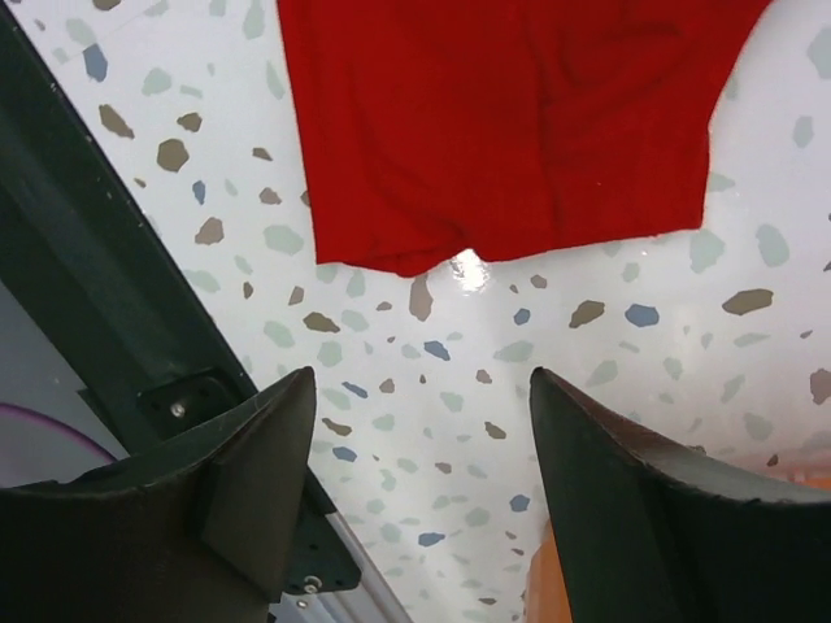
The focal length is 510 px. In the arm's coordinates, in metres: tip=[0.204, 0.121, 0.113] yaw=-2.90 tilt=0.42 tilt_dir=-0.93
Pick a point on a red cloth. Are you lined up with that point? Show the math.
Red cloth: at (503, 129)
Spot straight below the gripper: (460, 258)
Offset right in the image ≈ 0.016 m
Offset up in the image ≈ 0.058 m
Image right, in the arm's axes = (cos(yaw), sin(yaw)) = (cos(-2.90), sin(-2.90)) = (-0.971, -0.239)
Image up, in the arm's axes = (-sin(yaw), cos(yaw)) = (0.239, -0.971)
Move = offset right × image right + offset up × image up = 0.016 × (-0.971, -0.239) + 0.058 × (0.239, -0.971) = (-0.002, -0.060) m
Target = tip + move = (0.204, 0.121) + (-0.002, -0.060) = (0.202, 0.061) m
Distance to move = √((-0.002)² + (-0.060)²) = 0.060 m
Lined up (within 0.02 m)? 0.060 ≥ 0.02, so no
